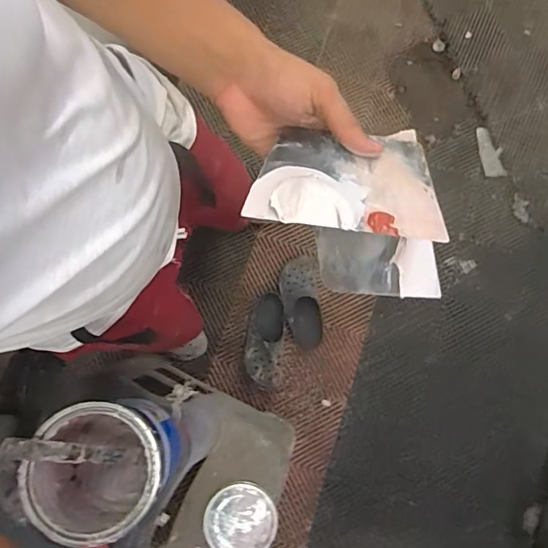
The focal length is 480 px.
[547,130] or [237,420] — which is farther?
[547,130]

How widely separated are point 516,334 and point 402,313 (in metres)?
0.36

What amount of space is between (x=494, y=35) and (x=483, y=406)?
48.24 inches

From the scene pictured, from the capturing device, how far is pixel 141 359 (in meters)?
1.29

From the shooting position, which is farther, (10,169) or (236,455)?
(236,455)

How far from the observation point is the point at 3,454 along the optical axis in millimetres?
549

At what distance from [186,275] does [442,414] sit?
876mm

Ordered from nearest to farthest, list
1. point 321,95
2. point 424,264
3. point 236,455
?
point 321,95 < point 424,264 < point 236,455

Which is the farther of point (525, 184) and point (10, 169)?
point (525, 184)

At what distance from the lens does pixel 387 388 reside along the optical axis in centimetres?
143.3

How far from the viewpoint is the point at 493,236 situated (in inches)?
59.96

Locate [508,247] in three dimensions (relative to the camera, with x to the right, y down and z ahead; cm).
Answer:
(74.0, -8.2, 151.7)

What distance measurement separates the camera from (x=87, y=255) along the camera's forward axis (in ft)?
1.17

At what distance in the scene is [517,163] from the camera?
1.57 m

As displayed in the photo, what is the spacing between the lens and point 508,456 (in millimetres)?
1388

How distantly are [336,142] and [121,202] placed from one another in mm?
177

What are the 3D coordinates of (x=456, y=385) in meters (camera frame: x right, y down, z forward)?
(0.554, 0.339, 1.460)

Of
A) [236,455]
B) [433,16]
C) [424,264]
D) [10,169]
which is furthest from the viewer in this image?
[433,16]

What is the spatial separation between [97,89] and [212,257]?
45.51 inches

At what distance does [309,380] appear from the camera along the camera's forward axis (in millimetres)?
1426

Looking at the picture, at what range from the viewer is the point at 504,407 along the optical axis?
1.43 meters

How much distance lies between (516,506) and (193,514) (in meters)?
0.91

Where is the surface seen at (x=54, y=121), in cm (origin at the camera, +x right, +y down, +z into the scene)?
(-13.2, -9.2, 29.5)
